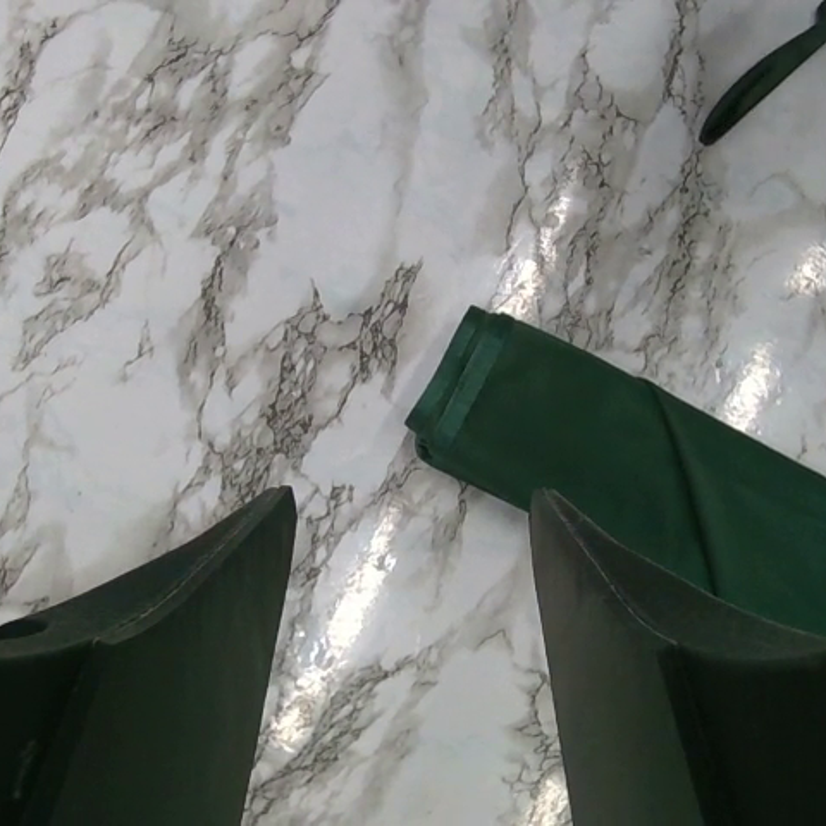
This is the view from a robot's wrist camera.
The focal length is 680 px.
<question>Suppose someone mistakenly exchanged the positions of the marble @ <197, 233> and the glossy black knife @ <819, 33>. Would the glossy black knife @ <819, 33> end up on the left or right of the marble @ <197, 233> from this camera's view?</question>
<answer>Left</answer>
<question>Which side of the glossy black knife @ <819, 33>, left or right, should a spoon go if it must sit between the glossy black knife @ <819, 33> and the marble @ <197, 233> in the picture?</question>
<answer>Left</answer>
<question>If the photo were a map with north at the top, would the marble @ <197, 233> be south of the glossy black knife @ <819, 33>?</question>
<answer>Yes</answer>
